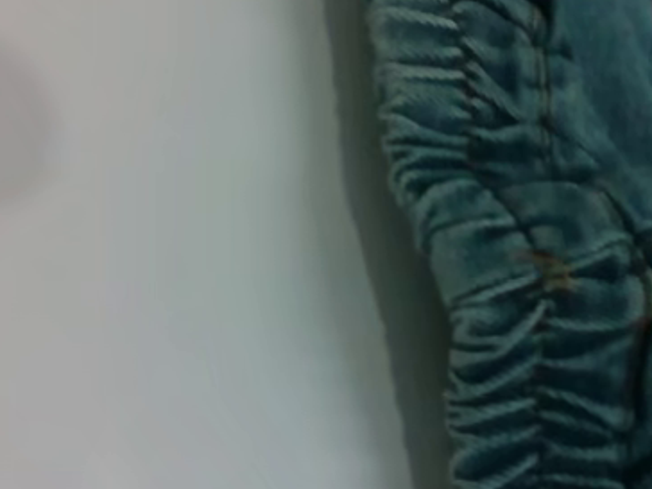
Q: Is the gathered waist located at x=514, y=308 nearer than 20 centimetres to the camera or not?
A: No.
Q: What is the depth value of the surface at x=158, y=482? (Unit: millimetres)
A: Approximately 217 millimetres.
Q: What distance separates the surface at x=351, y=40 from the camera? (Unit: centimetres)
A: The surface at x=351, y=40 sits about 27.5 centimetres away.
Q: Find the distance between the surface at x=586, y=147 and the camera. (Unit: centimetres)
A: 27.9 centimetres, roughly.
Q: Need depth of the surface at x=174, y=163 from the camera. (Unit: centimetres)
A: Looks like 23.9 centimetres.
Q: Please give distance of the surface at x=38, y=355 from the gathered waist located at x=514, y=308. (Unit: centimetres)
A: Looks like 9.9 centimetres.
